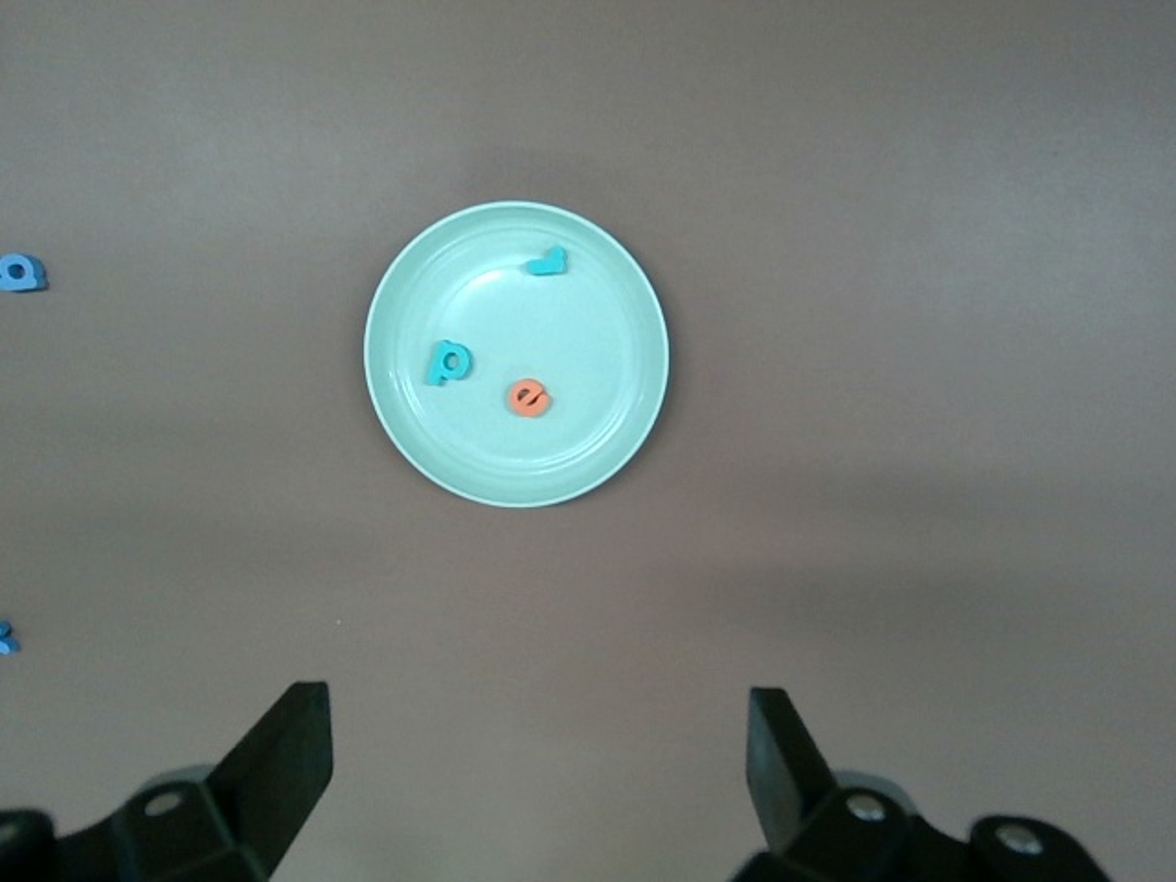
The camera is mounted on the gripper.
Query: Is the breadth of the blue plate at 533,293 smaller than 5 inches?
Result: no
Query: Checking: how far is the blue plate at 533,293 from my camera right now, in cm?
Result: approximately 47.2 centimetres
